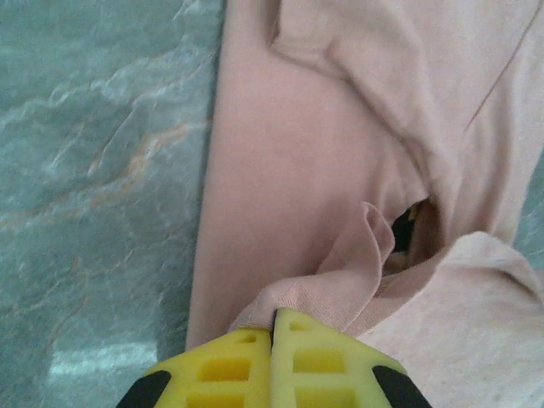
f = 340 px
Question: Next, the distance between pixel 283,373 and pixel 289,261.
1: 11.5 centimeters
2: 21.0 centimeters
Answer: 1

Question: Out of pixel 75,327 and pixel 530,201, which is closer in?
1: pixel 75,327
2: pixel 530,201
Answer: 1

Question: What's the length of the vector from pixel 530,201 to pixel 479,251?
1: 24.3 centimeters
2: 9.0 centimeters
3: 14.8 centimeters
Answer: 3

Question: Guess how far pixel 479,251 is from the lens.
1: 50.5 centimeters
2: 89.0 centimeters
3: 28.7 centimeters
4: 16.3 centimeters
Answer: 4

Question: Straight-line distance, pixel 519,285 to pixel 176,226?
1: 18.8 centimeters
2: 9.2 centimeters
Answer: 1

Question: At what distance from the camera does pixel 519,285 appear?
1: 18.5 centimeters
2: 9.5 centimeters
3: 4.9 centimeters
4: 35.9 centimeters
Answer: 1

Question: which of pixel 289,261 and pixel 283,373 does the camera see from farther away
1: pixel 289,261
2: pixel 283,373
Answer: 1

